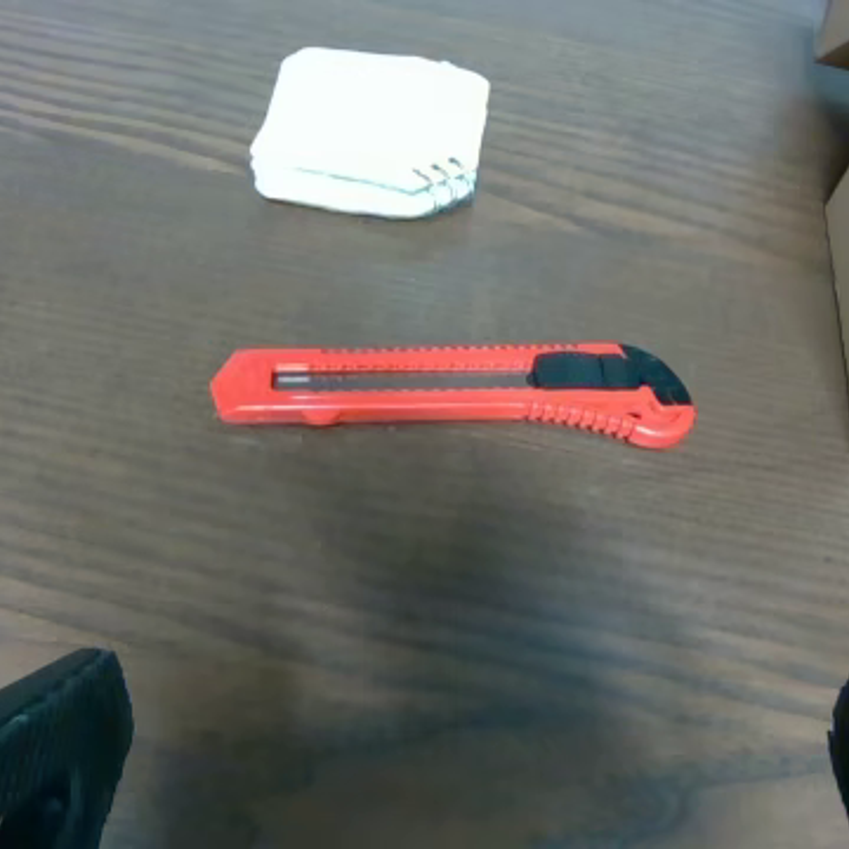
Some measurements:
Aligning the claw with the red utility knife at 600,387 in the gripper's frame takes 0.04 m to the right and 0.02 m down.
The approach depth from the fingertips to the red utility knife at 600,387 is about 0.15 m.
